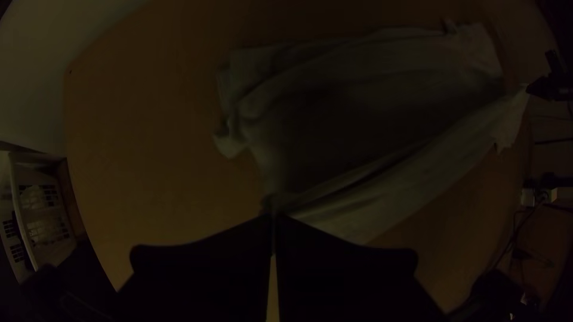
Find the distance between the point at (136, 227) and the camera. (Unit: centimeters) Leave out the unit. 19.8
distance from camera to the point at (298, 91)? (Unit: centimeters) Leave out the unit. 18.7
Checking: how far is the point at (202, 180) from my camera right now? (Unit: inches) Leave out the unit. 8.1
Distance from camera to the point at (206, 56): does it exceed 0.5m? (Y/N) N
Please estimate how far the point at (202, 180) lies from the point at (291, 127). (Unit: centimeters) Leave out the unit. 10.5
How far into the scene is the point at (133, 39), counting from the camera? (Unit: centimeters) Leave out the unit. 20.6
